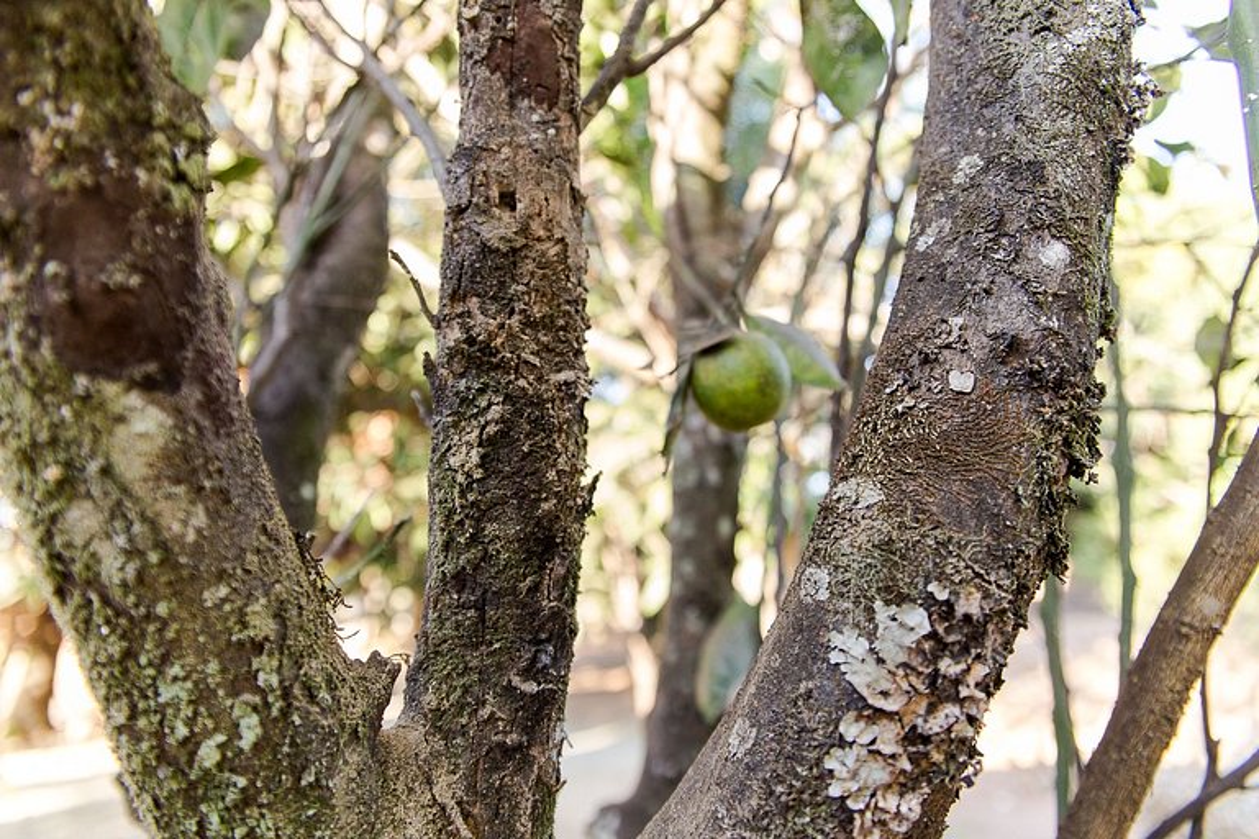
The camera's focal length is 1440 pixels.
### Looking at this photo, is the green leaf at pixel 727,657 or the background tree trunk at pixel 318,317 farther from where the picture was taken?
the background tree trunk

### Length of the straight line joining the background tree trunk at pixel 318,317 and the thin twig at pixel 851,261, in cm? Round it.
47 centimeters

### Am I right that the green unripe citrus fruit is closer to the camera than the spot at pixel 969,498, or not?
nope

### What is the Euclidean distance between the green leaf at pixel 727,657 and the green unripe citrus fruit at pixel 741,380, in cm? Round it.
24 centimeters

